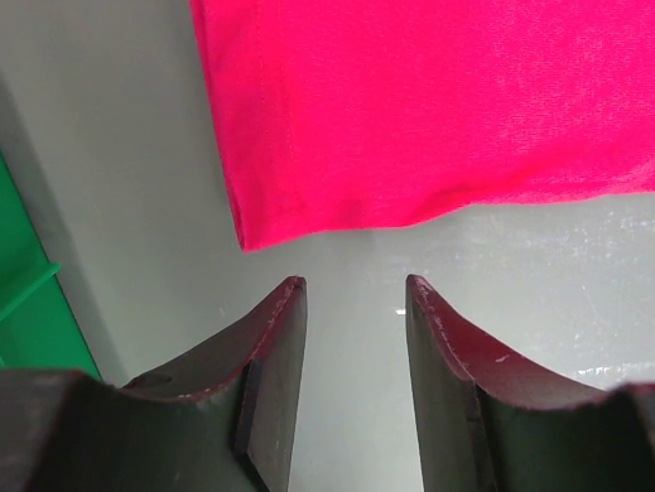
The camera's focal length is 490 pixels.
(1) When you look at this picture and think about how far things are from the camera, which would you say is nearer, the spot at pixel x=394, y=376 or the spot at pixel x=297, y=143?
Solution: the spot at pixel x=297, y=143
(2) The spot at pixel x=554, y=25 or the spot at pixel x=388, y=295: which one is nearer the camera?
Solution: the spot at pixel x=554, y=25
(3) How far is the spot at pixel x=492, y=208 from where the picture was taken (m)?
Solution: ~0.165 meters
(4) Tell me if the spot at pixel x=404, y=260 is beyond 0.23 meters from the camera.
Solution: no
(5) What's the camera depth reading for the spot at pixel x=634, y=371 (m)?
Solution: ~0.192 meters
